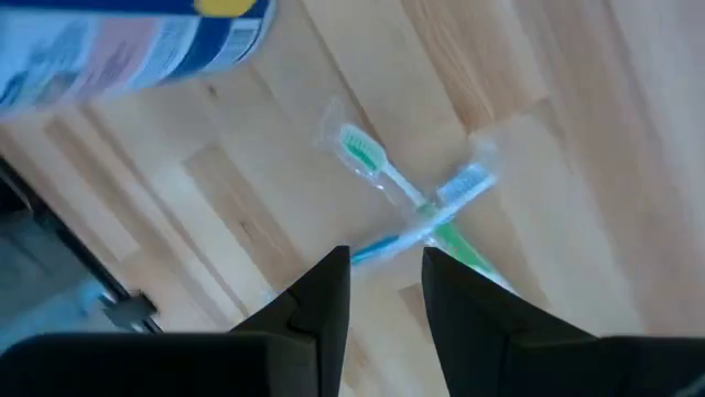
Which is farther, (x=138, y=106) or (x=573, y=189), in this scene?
(x=138, y=106)

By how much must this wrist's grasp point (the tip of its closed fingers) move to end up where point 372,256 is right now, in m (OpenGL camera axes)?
(0.003, -0.020, -0.131)

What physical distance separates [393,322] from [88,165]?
259 millimetres

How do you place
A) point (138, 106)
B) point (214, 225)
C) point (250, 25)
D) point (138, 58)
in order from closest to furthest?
point (138, 58), point (250, 25), point (138, 106), point (214, 225)

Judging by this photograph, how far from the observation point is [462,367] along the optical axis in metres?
0.077

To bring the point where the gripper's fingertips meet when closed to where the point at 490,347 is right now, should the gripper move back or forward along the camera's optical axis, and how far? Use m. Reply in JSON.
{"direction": "back", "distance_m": 0.045}

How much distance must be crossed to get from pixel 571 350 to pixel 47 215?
1.243ft

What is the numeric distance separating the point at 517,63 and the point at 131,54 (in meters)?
0.166

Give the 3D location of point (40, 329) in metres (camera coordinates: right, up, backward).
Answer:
(-0.282, -0.117, -0.320)

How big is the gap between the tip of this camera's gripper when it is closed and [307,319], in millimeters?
50

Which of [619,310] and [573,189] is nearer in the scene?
[573,189]

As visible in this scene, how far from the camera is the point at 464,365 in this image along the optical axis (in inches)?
2.97

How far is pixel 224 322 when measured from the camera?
0.310 m

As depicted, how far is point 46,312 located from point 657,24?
47.9 centimetres

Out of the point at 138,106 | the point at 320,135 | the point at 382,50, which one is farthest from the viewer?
the point at 138,106

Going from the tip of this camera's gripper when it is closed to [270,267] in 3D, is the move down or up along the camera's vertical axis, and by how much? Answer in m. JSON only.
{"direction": "down", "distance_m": 0.033}

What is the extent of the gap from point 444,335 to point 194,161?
215 mm

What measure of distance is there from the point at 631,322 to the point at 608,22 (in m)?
0.178

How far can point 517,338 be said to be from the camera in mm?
57

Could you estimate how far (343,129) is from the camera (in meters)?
0.212

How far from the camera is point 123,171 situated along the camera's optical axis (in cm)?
26.3

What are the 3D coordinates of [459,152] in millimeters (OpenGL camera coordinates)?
(61, 26, -202)

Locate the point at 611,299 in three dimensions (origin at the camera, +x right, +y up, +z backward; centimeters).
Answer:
(16.0, -6.1, -21.8)

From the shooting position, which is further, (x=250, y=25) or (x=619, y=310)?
(x=619, y=310)

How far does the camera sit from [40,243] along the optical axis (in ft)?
0.980

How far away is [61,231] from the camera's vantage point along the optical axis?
30.2 cm

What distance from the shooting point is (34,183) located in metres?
0.290
